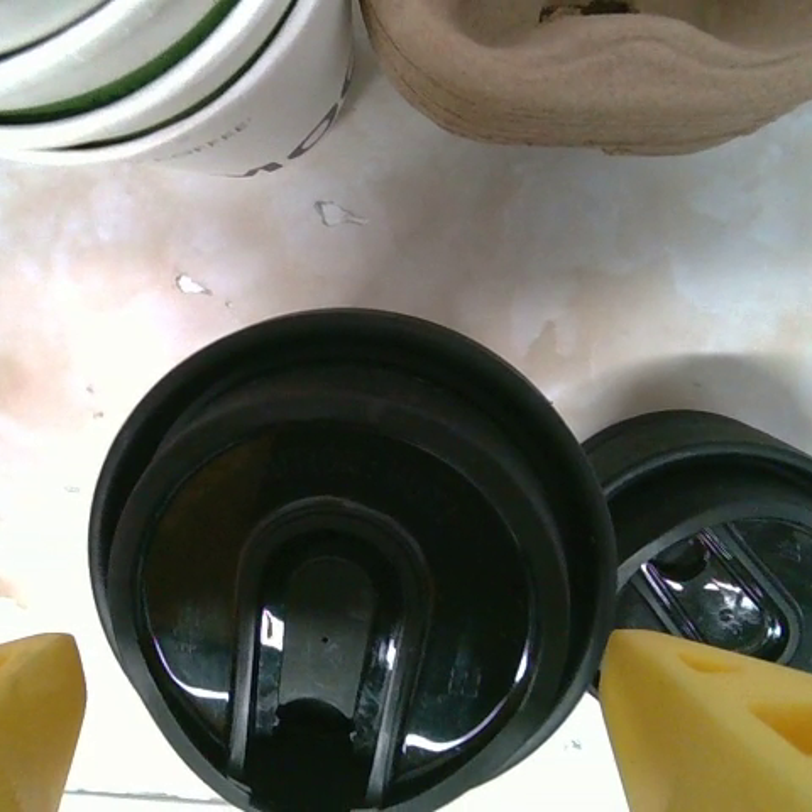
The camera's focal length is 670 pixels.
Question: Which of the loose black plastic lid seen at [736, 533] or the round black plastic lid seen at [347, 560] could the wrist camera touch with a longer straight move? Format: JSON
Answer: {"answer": "the loose black plastic lid"}

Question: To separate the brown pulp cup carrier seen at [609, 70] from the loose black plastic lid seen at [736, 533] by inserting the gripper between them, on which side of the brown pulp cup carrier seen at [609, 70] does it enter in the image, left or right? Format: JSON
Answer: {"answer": "right"}

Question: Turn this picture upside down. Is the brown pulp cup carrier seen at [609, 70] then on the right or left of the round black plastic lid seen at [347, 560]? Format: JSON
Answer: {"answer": "left"}

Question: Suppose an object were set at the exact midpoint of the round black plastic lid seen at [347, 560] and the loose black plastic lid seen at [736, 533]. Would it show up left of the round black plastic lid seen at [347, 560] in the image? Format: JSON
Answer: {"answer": "no"}

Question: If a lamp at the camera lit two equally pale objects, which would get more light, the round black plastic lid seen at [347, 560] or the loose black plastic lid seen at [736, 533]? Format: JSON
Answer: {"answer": "the round black plastic lid"}

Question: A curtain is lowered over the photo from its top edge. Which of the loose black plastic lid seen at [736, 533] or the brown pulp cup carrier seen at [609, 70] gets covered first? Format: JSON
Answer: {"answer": "the brown pulp cup carrier"}

